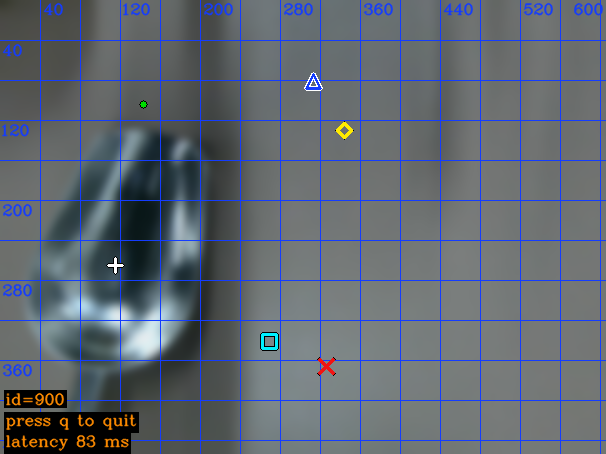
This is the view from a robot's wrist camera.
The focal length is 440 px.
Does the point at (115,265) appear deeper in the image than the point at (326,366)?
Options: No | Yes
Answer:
No
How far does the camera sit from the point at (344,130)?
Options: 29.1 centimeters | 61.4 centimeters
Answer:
29.1 centimeters
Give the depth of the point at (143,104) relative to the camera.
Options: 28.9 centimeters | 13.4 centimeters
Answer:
28.9 centimeters
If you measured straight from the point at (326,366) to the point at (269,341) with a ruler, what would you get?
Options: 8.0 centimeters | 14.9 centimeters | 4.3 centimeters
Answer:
4.3 centimeters
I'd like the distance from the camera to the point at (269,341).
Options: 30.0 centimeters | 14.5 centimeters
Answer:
30.0 centimeters
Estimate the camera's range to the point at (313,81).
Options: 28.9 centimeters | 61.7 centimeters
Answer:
28.9 centimeters
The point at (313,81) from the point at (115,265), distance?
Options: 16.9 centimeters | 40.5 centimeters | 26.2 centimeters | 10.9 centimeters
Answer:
16.9 centimeters
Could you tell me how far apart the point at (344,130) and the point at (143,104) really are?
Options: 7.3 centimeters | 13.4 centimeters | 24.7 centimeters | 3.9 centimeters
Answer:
13.4 centimeters
